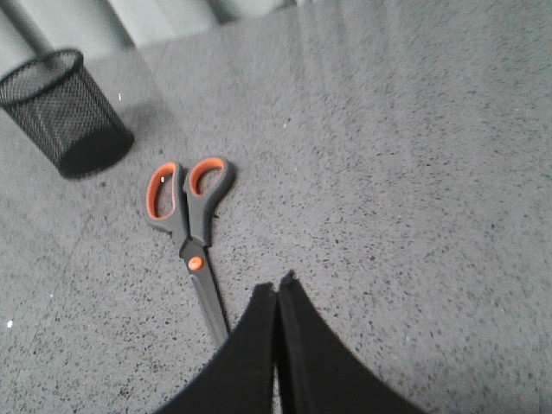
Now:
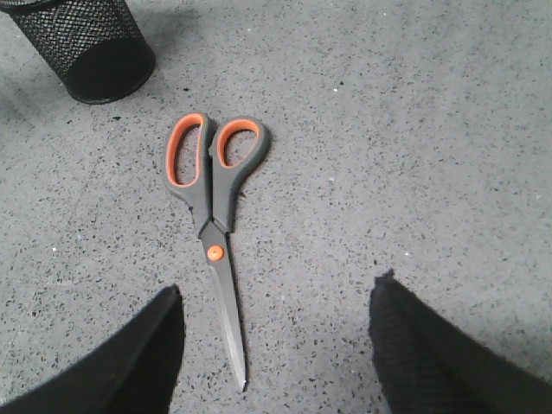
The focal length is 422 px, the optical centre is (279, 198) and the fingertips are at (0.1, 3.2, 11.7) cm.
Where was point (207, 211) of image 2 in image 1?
[185, 232]
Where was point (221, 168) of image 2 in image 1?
[194, 197]
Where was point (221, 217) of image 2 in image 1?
[197, 234]
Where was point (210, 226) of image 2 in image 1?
[189, 245]
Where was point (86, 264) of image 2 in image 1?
[81, 300]
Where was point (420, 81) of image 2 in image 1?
[352, 105]
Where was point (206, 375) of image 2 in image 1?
[197, 367]
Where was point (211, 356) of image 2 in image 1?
[200, 350]
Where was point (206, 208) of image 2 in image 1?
[184, 230]
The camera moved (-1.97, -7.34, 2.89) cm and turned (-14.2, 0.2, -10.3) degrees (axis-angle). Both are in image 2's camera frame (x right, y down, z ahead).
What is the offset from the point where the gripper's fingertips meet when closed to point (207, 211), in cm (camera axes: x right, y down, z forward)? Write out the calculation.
Match in image 1: (185, 232)
Lens distortion: small
With the camera's turn undone = (185, 232) rotated by (14.2, -0.2, 10.3) degrees = (187, 109)
Parallax in y = 109 - 211 = -102 px
Pixels from centre = 109 - 198 = -89 px
Depth = (focal length · move down - pixels from centre · move ahead) / parallax = (422 · (-7.34) - (-89) · 2.89) / (-102) = (-3097.48 - (-257.21)) / (-102) = -2840.27 / (-102) = 27.8 cm
Right of the camera = (x - centre x) · depth / focal length = (207 - 279) · 27.8 / 422 = -4.7 cm
Down from the camera = (y - centre y) · depth / focal length = (211 - 198) · 27.8 / 422 = 0.9 cm
Offset = (right, down, depth) - fingertips = (-4.7, 0.9, 27.8) - (0.1, 3.2, 11.7) = (-4.8, -2.3, 16.1) cm
Is that point where the fingertips would close? no
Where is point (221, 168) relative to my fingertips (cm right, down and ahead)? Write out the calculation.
Match in image 1: (194, 197)
Lens distortion: small
With the camera's turn undone = (194, 197) rotated by (14.2, -0.2, 10.3) degrees = (201, 74)
Parallax in y = 74 - 168 = -94 px
Pixels from centre = 74 - 198 = -124 px
Depth = (focal length · move down - pixels from centre · move ahead) / parallax = (422 · (-7.34) - (-124) · 2.89) / (-94) = (-3097.48 - (-358.36)) / (-94) = -2739.12 / (-94) = 29.1 cm
Right of the camera = (x - centre x) · depth / focal length = (221 - 279) · 29.1 / 422 = -4.0 cm
Down from the camera = (y - centre y) · depth / focal length = (168 - 198) · 29.1 / 422 = -2.1 cm
Offset = (right, down, depth) - fingertips = (-4.0, -2.1, 29.1) - (0.1, 3.2, 11.7) = (-4.1, -5.3, 17.4) cm
Is that point where the fingertips would close? no
